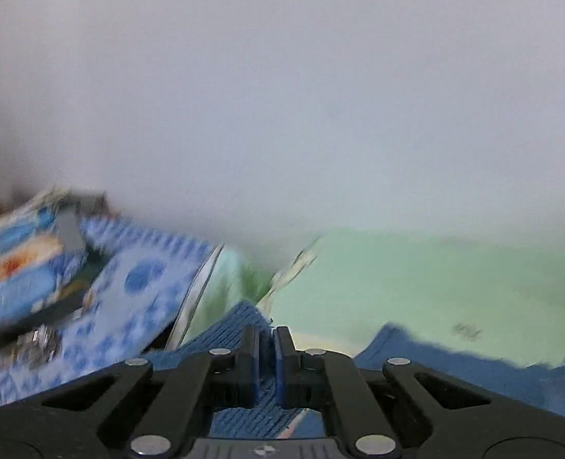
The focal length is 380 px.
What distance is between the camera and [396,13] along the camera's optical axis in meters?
0.404

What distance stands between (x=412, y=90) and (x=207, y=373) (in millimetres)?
457

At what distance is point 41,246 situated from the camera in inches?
29.53

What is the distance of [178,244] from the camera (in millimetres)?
675

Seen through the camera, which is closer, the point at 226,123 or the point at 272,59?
the point at 272,59

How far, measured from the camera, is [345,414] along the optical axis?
0.219 ft

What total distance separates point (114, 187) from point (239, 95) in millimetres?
442

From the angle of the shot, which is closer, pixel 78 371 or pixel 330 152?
pixel 78 371

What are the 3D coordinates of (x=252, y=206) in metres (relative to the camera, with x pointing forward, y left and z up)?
(0.666, 0.052, 0.040)

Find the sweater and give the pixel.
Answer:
[473, 374]

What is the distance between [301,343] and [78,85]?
74.8 cm

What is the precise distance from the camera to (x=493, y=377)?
305 millimetres

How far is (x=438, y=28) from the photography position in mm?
388

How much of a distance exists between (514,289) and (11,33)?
4.231 ft

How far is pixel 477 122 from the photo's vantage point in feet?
1.379

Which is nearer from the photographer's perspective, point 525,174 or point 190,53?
point 525,174

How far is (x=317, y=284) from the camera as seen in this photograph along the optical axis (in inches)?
19.48

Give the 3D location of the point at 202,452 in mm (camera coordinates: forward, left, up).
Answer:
(54, 13, -37)
